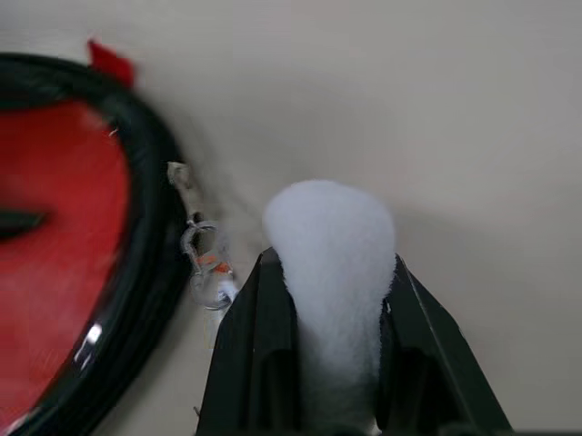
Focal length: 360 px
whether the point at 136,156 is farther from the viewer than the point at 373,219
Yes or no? Yes
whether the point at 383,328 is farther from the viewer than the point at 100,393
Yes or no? No
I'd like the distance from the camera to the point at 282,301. From the lens, the point at 282,301 is about 6.6 centimetres away.
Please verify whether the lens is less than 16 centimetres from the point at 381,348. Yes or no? Yes
